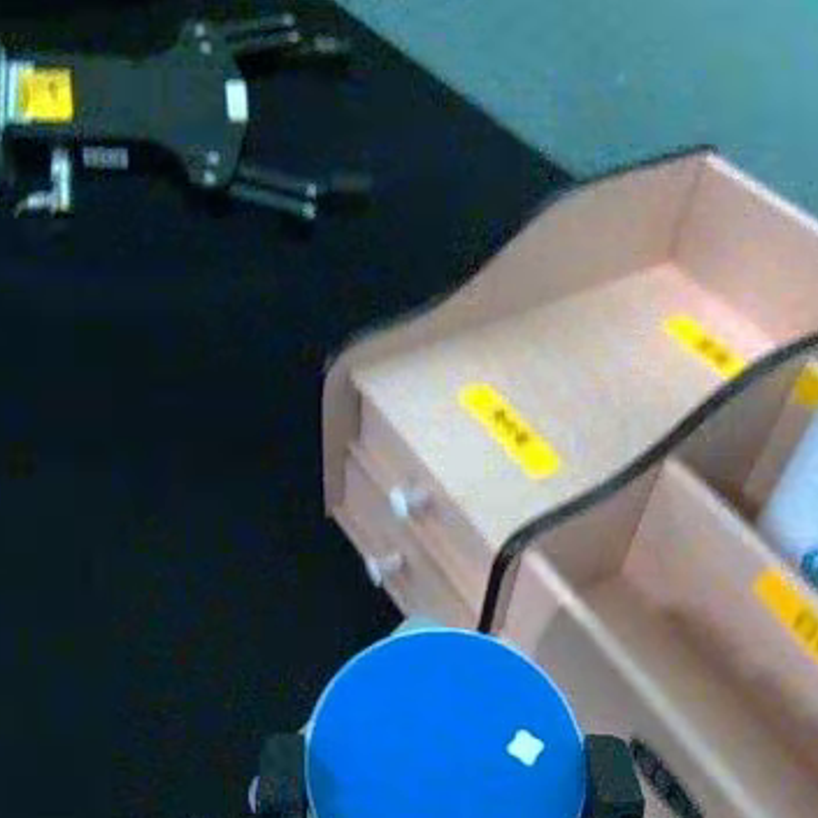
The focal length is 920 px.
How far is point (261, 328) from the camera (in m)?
0.50
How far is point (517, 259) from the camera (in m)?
0.37
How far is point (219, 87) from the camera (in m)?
0.39
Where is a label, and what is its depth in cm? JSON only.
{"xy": [484, 403], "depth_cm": 35.1}
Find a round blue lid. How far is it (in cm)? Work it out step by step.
Location: (442, 747)
Opposite edges: (307, 770), (582, 770)
Apparent size = 582 - 307 = 275 px
Physical size ≈ 4.6 cm
Distance from the camera = focal length * physical size / apparent size = 920 * 4.6 / 275 = 15.4 cm
